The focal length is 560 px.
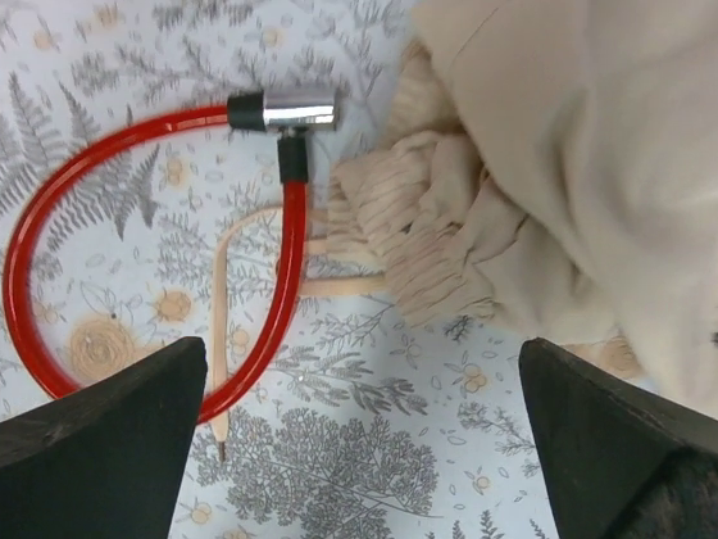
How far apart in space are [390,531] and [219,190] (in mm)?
237

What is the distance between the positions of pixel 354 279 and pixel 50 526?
0.257 metres

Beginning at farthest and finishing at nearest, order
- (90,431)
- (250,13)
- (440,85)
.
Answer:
(250,13) > (440,85) > (90,431)

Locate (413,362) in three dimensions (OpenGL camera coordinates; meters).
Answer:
(0.033, -0.057, -0.336)

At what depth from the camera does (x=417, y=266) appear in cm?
27.3

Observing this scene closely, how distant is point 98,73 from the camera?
32.9 centimetres

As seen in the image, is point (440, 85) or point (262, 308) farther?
point (262, 308)

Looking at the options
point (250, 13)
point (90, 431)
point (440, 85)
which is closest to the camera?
point (90, 431)

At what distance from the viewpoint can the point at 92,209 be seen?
336mm

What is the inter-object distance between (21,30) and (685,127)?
14.14 inches

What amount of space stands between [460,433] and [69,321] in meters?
0.252

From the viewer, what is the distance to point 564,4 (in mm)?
226

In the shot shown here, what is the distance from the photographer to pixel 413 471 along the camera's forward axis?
34.3cm

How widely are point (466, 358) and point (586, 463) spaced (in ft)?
0.763

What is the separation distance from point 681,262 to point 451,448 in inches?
6.80

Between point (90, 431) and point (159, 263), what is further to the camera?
point (159, 263)

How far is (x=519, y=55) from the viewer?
23.4 cm

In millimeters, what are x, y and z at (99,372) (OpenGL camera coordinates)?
(-162, -65, -346)

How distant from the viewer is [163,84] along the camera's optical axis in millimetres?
328

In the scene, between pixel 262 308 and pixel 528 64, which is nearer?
pixel 528 64

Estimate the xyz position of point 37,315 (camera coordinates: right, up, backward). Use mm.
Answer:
(-200, -28, -344)

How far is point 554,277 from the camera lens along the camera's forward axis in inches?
10.68

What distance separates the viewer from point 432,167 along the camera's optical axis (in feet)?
0.927
